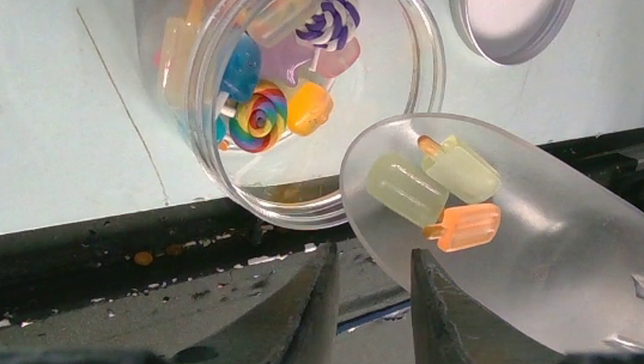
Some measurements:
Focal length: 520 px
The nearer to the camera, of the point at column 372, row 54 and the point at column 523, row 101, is the point at column 372, row 54.
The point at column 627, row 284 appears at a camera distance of 0.164 m.
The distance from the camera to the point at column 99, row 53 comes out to 0.175 m.
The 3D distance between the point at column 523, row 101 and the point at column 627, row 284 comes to 0.157 m.
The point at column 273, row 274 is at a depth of 0.250 m.
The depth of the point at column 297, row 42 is 0.201 m.
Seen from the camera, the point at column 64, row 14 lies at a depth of 0.166 m.
